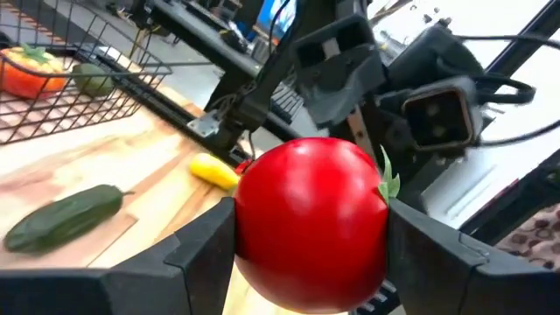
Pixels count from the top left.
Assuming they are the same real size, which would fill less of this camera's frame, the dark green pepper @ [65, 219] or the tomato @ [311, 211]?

the dark green pepper

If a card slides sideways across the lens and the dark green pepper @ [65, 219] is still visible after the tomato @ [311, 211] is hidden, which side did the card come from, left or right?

right

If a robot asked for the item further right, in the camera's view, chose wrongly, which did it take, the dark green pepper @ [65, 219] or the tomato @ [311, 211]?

the dark green pepper

